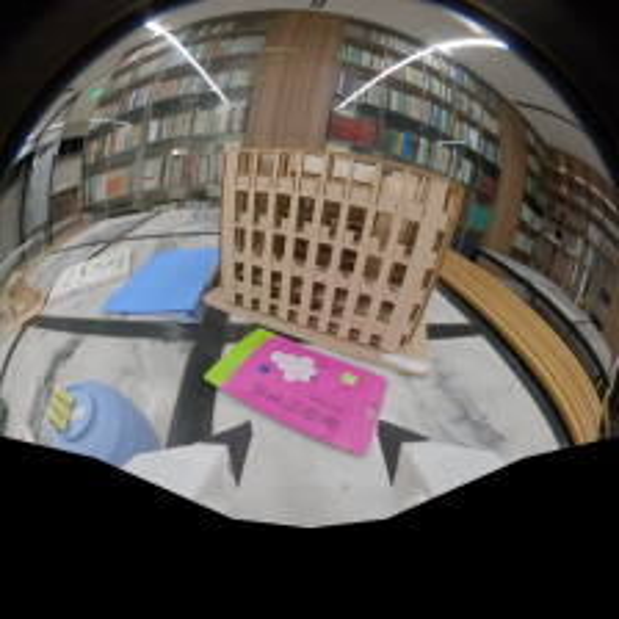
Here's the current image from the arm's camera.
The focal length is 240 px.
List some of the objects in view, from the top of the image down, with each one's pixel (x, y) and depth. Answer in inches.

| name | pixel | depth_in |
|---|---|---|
| white book | [239, 117] | 57.5 |
| white book | [153, 169] | 60.8 |
| wooden building model | [344, 247] | 11.8 |
| blue folder | [172, 283] | 17.5 |
| pink snack pouch | [321, 396] | 10.8 |

